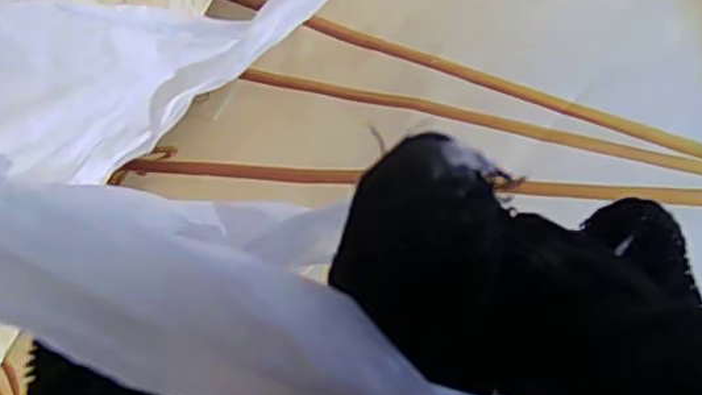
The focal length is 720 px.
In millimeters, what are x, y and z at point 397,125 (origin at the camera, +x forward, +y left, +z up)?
(509, -34, 49)

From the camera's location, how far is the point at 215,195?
497 millimetres

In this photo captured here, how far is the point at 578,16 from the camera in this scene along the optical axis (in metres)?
0.50

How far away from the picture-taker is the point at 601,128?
45.7cm

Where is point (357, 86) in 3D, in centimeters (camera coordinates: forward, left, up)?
(53.5, -0.7, 7.9)

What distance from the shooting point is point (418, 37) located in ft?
1.73

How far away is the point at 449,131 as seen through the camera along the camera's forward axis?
0.49m

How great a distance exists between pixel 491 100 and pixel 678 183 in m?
0.14

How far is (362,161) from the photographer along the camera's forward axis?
1.624 feet

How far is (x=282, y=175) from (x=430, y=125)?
105 mm

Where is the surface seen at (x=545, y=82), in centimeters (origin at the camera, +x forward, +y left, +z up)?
(48.4, -13.3, 7.9)

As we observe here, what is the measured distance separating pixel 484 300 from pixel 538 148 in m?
0.40

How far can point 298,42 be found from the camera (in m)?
0.57

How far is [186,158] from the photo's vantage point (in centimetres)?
52.1

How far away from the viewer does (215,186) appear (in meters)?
0.50
